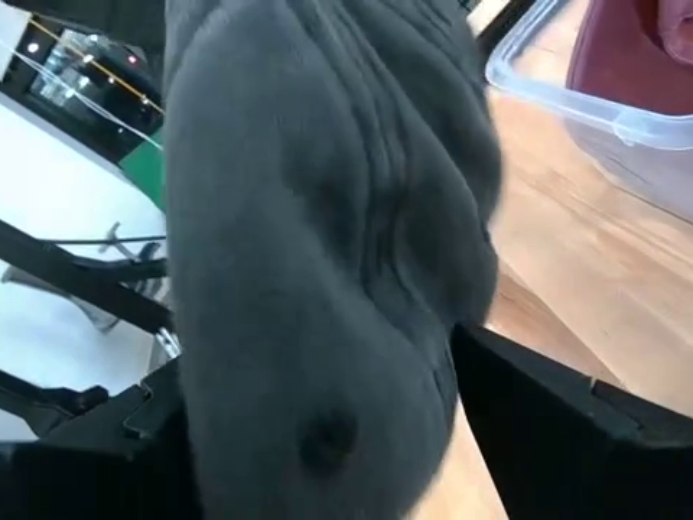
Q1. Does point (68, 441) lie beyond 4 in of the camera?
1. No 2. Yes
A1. 1

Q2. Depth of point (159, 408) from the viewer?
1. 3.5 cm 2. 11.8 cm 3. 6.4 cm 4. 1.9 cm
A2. 3

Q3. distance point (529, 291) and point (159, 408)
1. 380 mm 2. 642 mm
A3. 1

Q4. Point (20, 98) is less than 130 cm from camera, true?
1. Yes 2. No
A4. 2

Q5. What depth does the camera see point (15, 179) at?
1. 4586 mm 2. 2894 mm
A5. 2

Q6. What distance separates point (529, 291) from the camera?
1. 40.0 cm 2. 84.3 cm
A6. 1

